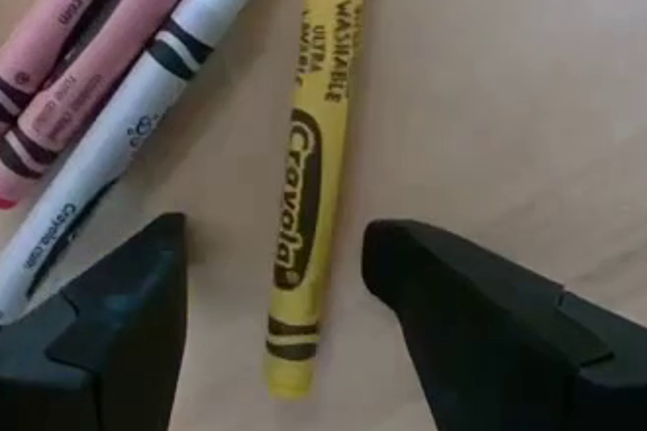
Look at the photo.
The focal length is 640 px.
**Question:** If the arm swaps the places of the crayons and the yellow crayon at pixel column 310, row 112, which way does the yellow crayon at pixel column 310, row 112 travel in the image, right or left?
**Answer:** left

**Question:** Looking from the bottom of the picture upward, is the crayons seen earlier than the white crayon at pixel column 118, row 149?
**Answer:** no

**Question:** If the crayons got shoved toward the yellow crayon at pixel column 310, row 112, would it move to the right from the camera's view?
**Answer:** yes

